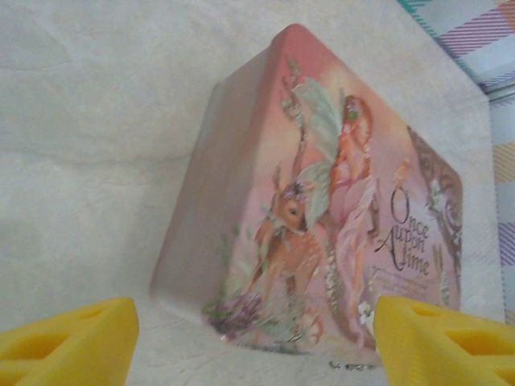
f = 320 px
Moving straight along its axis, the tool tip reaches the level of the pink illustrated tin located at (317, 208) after 8 cm.
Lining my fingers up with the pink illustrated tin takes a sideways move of 3 cm to the right.
